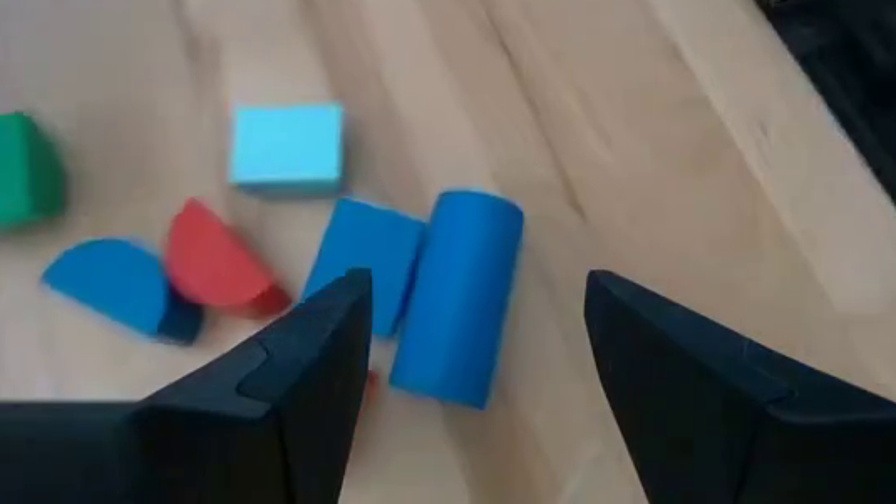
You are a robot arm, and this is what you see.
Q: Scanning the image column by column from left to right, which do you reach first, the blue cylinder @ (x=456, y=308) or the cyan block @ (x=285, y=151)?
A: the cyan block
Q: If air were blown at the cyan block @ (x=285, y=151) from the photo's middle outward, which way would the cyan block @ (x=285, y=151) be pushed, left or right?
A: left
